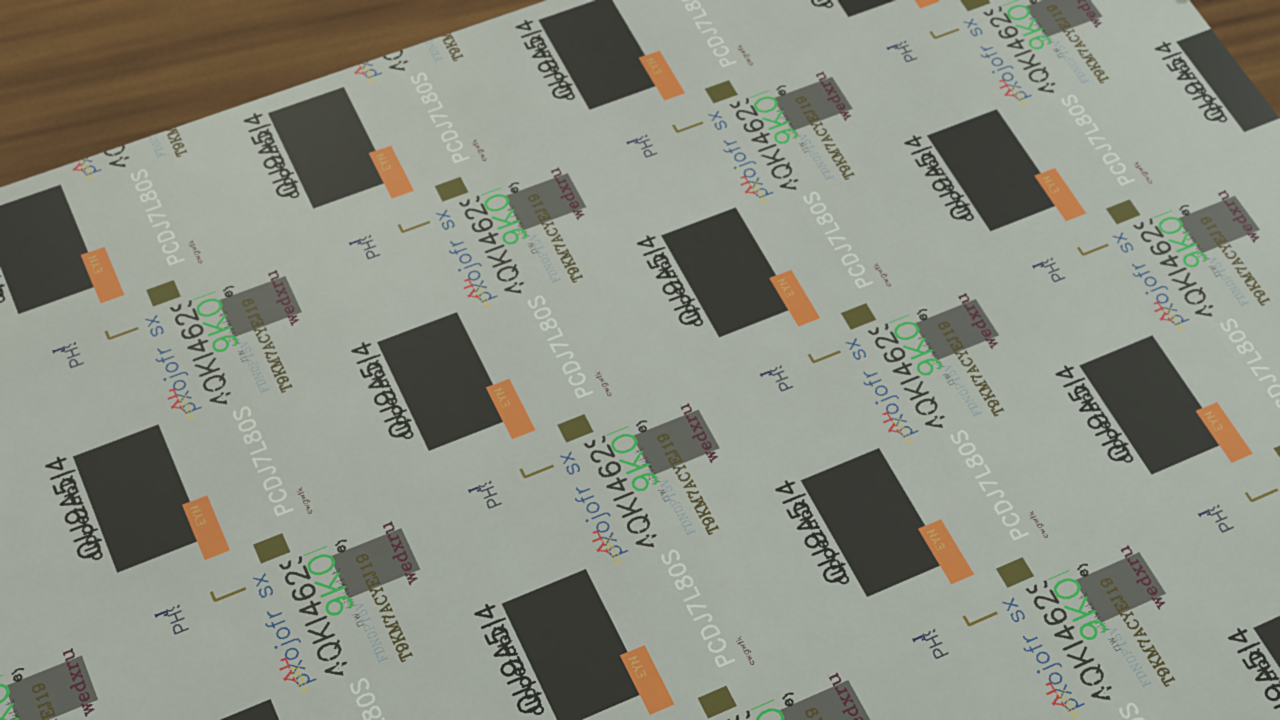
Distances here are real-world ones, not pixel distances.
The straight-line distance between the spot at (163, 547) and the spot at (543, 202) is 3 inches.
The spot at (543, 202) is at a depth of 15 inches.
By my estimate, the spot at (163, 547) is 13 inches from the camera.
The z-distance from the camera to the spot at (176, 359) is 14 inches.
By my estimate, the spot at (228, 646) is 13 inches from the camera.
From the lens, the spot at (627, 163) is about 15 inches away.
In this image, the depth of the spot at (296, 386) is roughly 14 inches.
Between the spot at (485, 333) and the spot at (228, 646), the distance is 3 inches.
